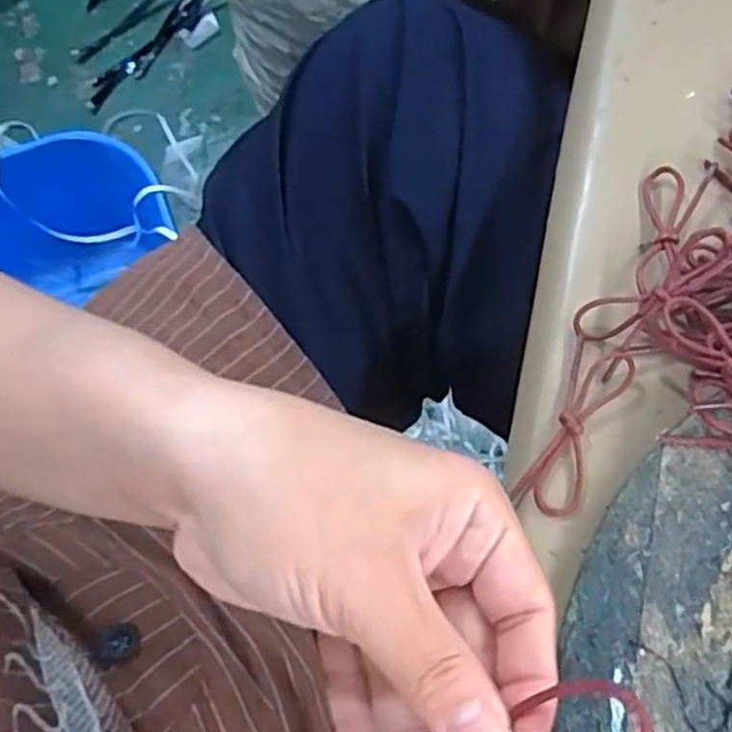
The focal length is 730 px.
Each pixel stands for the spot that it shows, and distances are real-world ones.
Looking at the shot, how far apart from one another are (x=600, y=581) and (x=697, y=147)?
20.4 cm

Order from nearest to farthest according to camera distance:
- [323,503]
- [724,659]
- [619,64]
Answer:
[323,503] → [724,659] → [619,64]

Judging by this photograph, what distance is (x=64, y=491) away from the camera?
229 millimetres

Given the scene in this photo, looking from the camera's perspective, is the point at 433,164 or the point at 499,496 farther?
the point at 433,164

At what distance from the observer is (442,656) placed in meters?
0.177

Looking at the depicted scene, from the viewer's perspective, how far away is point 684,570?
26.7 cm

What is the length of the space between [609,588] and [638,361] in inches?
3.86

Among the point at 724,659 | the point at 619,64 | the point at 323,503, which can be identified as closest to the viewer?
the point at 323,503

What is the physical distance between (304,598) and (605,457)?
16.6 centimetres

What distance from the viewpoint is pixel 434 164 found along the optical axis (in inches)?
14.61

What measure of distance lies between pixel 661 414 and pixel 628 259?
0.072 m

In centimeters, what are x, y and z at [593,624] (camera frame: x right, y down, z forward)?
(9.0, 10.1, 26.9)

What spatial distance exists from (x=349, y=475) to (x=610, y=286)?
182 millimetres

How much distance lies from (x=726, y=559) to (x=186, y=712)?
0.229 m

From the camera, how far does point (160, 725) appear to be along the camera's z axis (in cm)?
31.6

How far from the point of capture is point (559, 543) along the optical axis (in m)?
0.291

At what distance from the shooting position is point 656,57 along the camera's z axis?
0.334 m

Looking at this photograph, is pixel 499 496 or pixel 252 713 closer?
pixel 499 496

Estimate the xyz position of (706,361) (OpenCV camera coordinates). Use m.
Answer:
(0.137, -0.002, 0.269)

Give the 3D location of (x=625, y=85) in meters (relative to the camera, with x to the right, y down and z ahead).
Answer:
(0.127, -0.135, 0.335)

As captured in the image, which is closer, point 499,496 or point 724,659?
point 499,496

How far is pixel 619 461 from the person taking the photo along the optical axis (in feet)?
0.969

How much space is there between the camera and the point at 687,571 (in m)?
0.266
